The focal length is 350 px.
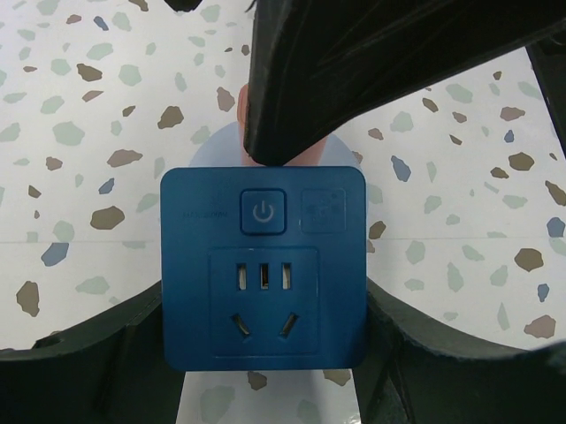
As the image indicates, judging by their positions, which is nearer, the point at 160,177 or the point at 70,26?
the point at 160,177

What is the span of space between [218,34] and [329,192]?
21.6cm

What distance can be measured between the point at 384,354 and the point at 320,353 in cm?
2.1

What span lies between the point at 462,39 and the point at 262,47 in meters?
0.044

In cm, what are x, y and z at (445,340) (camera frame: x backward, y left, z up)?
(-7.1, -3.2, -2.6)

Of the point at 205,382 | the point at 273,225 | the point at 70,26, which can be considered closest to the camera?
the point at 273,225

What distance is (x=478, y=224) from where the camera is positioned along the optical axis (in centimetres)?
21.9

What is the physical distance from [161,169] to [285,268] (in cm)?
14.7

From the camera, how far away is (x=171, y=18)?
0.260 m

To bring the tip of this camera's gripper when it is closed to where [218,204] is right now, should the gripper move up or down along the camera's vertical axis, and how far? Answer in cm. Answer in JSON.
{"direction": "up", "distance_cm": 2.7}

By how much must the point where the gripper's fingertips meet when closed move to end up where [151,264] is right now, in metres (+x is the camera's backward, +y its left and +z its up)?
(-0.046, 0.069, -0.004)

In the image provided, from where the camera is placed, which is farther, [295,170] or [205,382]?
[205,382]

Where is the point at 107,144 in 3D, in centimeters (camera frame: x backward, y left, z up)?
(-21.8, 11.6, 4.5)

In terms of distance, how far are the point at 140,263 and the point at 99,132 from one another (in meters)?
0.093

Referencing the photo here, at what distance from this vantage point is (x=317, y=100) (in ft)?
0.265

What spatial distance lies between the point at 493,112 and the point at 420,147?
6.9 cm

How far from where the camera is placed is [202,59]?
248mm

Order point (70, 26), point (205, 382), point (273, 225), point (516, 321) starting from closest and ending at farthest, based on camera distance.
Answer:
point (273, 225) < point (205, 382) < point (516, 321) < point (70, 26)

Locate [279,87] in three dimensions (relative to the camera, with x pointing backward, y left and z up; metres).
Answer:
(-0.071, 0.002, 0.026)

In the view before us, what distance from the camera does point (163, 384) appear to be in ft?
0.335

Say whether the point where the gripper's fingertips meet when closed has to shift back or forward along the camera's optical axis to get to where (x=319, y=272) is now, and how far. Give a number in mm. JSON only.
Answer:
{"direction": "back", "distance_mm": 50}

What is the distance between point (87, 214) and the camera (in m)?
0.201

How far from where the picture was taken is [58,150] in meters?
0.214

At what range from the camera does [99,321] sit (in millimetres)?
86

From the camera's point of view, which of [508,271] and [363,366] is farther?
[508,271]

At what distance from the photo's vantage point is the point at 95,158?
214 mm

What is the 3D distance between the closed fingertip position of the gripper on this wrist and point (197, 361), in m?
0.056
